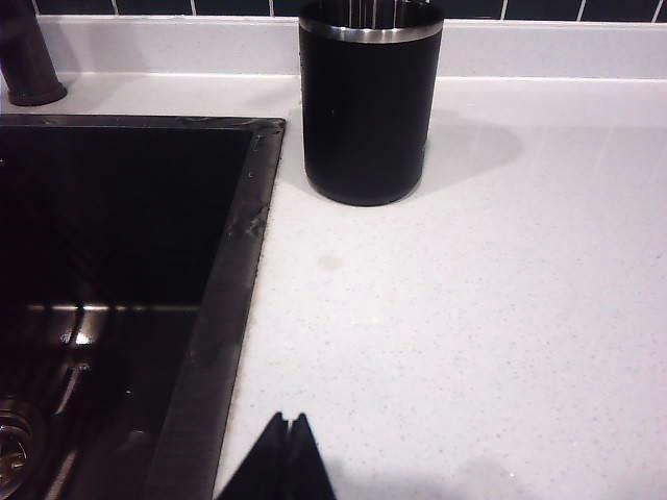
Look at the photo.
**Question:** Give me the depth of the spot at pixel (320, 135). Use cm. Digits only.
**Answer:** 29.8

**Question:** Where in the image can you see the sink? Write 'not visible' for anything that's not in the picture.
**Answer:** (125, 260)

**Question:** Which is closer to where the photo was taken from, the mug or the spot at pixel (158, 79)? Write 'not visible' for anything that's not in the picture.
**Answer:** mug

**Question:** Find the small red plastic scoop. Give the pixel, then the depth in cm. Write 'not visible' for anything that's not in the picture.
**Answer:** not visible

